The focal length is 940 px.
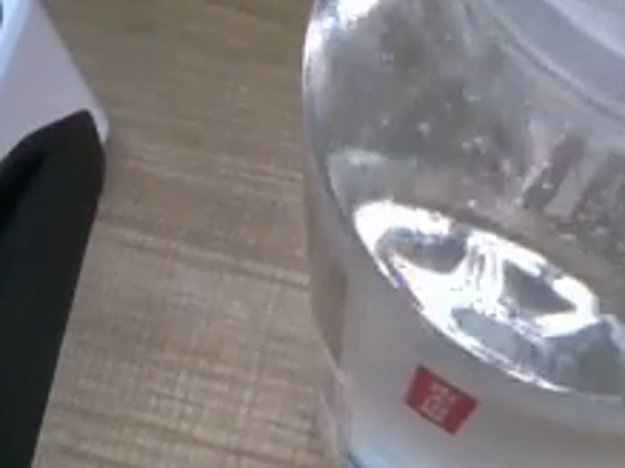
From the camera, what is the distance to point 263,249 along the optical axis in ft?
0.843

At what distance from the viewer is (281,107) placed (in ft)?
0.894

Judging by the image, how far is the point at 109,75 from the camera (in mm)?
275

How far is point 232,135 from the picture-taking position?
0.269 m

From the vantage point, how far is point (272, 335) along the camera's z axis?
248 mm

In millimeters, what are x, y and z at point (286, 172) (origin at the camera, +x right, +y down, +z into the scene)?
(-6, -18, 265)

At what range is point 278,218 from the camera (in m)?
0.260

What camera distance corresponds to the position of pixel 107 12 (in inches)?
11.15

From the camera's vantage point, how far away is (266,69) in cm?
27.6

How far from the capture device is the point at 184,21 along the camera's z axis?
0.925ft
